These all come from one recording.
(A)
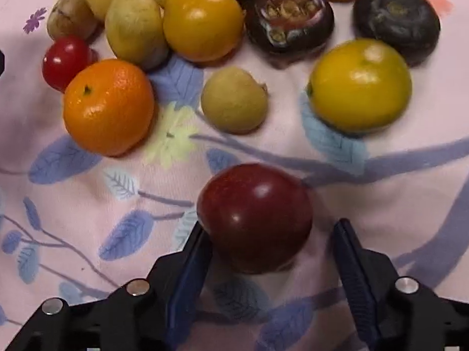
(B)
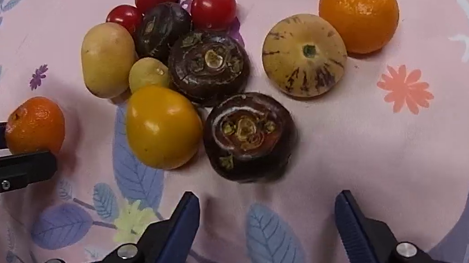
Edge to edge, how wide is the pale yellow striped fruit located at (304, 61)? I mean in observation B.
41 millimetres

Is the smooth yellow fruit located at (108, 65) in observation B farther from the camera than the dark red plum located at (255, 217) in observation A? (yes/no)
yes

